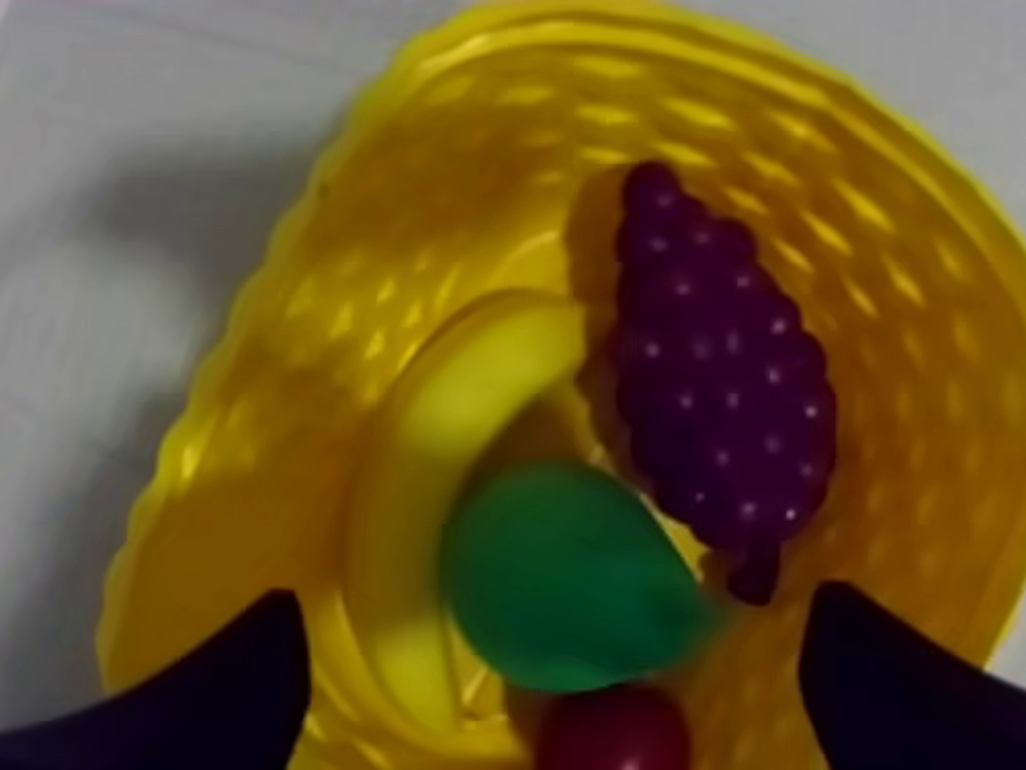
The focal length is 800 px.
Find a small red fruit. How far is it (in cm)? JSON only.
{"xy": [615, 730], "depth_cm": 22.0}
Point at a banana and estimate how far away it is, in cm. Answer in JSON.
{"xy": [435, 441], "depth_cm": 23.2}
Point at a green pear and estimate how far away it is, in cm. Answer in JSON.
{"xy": [560, 578], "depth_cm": 20.2}
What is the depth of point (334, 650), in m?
0.223
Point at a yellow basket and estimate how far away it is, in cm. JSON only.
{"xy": [916, 267], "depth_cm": 19.8}
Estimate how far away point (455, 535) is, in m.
0.224
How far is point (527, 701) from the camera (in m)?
0.234
